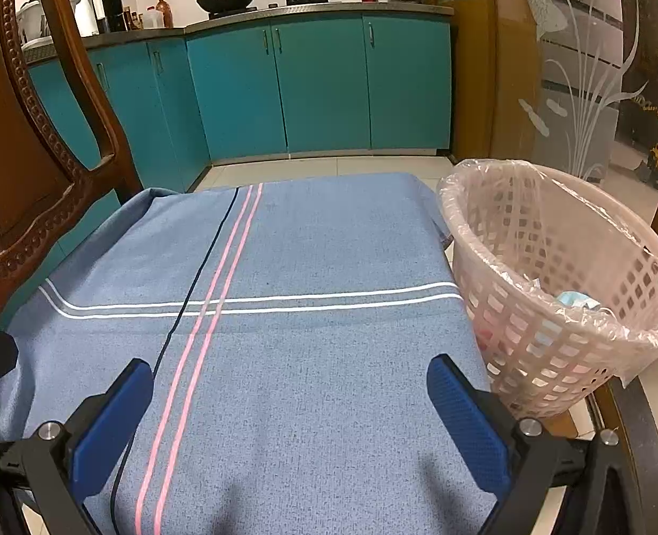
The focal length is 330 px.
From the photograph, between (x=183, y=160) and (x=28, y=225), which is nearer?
(x=28, y=225)

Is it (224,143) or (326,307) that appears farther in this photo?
(224,143)

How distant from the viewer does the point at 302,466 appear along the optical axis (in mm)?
160

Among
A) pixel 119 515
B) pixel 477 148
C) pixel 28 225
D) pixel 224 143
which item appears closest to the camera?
pixel 119 515

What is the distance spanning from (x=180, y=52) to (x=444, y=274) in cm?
154.9

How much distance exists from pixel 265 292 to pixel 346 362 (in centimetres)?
9.9

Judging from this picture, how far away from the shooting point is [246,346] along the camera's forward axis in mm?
232

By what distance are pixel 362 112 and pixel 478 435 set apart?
160.1cm

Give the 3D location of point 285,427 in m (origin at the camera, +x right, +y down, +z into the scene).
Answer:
(-0.024, 0.097, 0.180)

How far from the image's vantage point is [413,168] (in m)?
1.492

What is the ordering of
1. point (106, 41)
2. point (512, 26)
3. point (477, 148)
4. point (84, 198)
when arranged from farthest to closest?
point (477, 148)
point (512, 26)
point (106, 41)
point (84, 198)

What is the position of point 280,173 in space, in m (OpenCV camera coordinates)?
(-0.224, -0.450, 1.516)

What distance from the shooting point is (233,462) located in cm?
16.3

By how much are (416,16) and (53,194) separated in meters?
1.546

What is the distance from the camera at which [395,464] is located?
15.8cm

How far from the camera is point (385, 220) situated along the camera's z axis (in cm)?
34.7

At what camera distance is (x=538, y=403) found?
249 mm

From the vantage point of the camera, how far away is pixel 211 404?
0.635ft

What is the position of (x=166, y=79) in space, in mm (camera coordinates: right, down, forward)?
(-658, -796, 1092)

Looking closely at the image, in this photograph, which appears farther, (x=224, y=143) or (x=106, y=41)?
(x=224, y=143)

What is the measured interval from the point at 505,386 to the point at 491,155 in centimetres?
113.3

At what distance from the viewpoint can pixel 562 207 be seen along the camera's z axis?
1.074 ft

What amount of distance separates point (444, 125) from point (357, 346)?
1.582 meters
